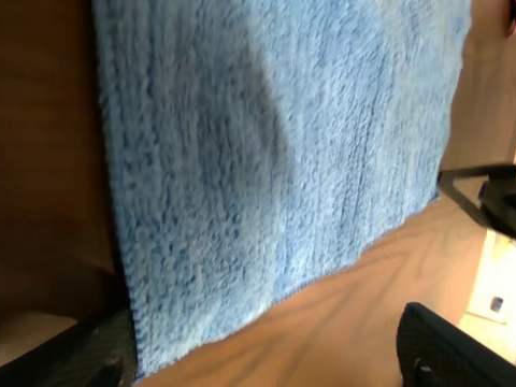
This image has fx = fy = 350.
Query: How deep is the ribbed blue cloth at (276, 98) relative to the fingertips, in the gripper's pointing direction, in millimetres?
Result: 42 mm
Query: In the image, to point at the ribbed blue cloth at (276, 98), up or down for the end effector?
Result: Up
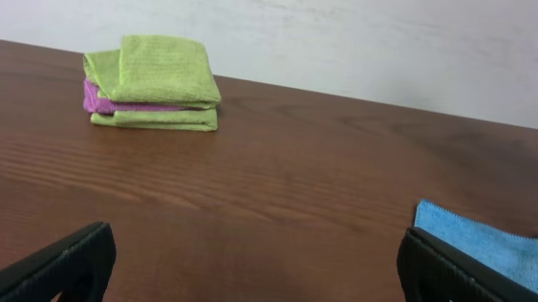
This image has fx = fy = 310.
Query: How deep is the ribbed blue cloth at (521, 257) relative to the fingertips, in the gripper's pointing direction, in millimetres?
Result: 169 mm
Query: In the image, to point at the ribbed blue cloth at (521, 257), up or down for the end effector?
Result: Down
